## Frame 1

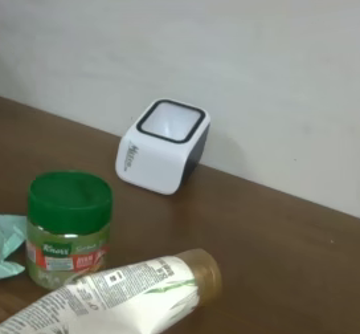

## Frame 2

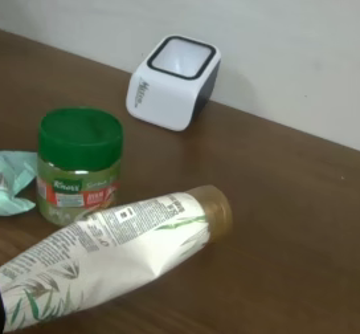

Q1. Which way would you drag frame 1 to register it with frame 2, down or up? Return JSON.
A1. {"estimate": "up"}

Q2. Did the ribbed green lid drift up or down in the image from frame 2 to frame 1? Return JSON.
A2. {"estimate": "down"}

